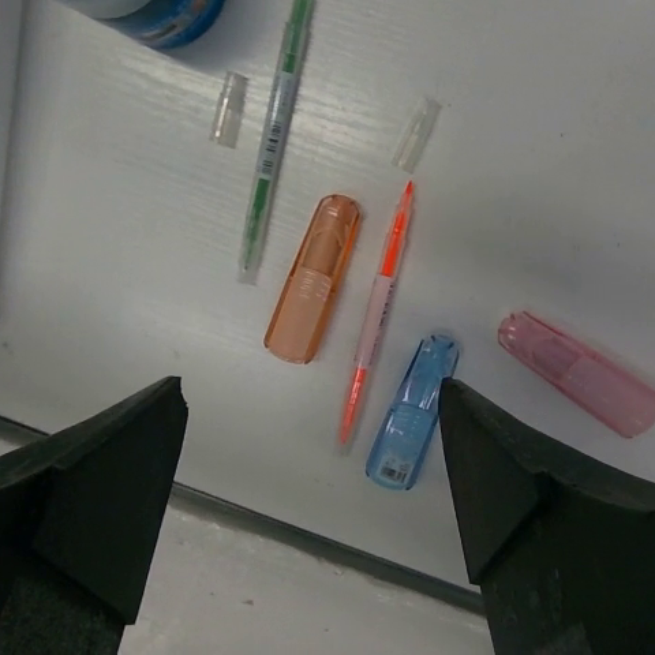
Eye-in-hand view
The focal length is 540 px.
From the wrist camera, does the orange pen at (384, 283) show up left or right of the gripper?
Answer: right
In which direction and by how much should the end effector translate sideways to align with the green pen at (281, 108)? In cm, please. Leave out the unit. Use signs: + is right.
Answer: -2
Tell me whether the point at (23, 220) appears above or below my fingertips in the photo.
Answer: above
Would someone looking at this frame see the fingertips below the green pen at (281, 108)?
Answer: yes
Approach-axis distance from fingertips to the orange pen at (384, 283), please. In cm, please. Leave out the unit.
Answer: 10
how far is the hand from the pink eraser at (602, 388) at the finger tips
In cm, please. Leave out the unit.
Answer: 17
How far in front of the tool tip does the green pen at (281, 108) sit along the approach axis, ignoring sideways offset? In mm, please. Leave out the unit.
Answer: 155
